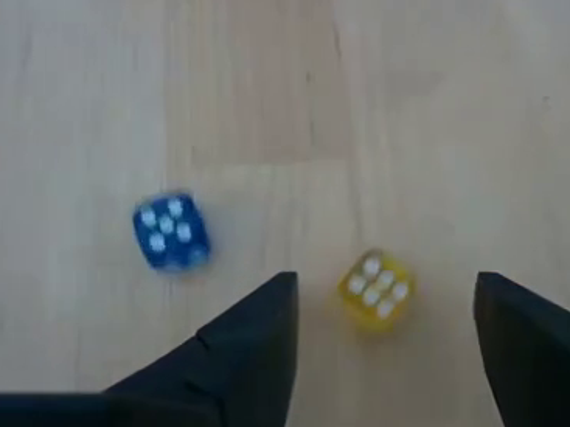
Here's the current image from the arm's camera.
Left/right direction to push the yellow die at (375, 291) to the blue die at (170, 230): left.
Gripper direction (vertical, image) to get away from the blue die at (170, 230): down.
